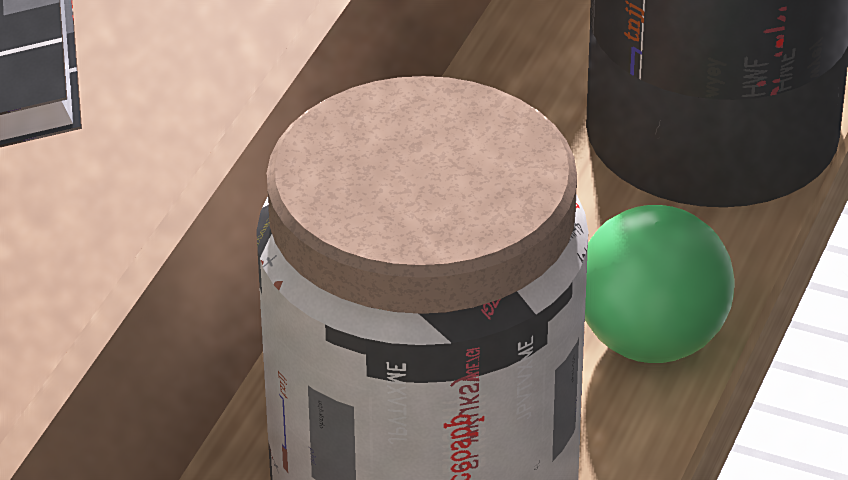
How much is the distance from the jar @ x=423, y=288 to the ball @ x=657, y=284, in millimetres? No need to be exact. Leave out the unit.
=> 126
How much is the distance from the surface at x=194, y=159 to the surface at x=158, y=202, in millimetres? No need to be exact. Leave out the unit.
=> 22
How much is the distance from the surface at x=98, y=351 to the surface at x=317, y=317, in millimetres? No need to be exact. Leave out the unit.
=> 58
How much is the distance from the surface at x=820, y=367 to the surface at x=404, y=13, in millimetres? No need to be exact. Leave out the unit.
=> 911
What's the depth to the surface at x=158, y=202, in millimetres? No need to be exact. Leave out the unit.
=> 865
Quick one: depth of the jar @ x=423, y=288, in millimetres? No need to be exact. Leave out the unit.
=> 678
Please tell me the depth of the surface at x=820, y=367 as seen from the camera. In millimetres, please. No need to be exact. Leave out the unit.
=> 1733
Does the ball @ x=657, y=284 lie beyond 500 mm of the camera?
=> yes
